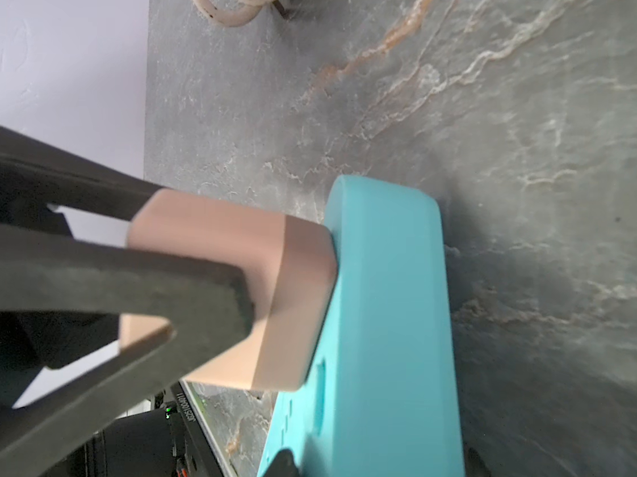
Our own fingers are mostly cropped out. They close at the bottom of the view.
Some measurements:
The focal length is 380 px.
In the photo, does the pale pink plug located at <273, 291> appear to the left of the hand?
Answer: Yes.
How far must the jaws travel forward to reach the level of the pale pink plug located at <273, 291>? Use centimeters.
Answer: 1.3 cm.
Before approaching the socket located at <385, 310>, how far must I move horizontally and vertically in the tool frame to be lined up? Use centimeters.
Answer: Right by 0.2 cm, then up by 3.7 cm.
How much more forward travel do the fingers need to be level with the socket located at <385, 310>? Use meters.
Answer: 0.013 m.
